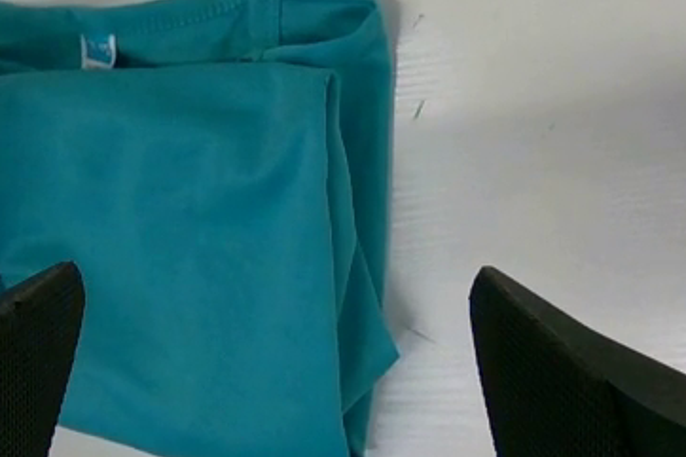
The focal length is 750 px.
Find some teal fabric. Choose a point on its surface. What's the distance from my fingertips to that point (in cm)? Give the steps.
Where the fingertips would meet: pixel (273, 283), depth ~ 14.9 cm
Teal fabric: pixel (207, 175), depth ~ 30.1 cm
Ahead = object depth - fingertip depth = 30.1 - 14.9 = 15.2 cm
Right of the fingertips ~ -3.3 cm
Down from the fingertips ~ -2.4 cm
Total distance = sqrt(ahead**2 + right**2 + down**2) = sqrt(15.2**2 + (-3.3)**2 + (-2.4)**2) = 15.7 cm
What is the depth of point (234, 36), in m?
0.32
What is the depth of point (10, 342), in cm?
11.4
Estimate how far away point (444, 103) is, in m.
0.31
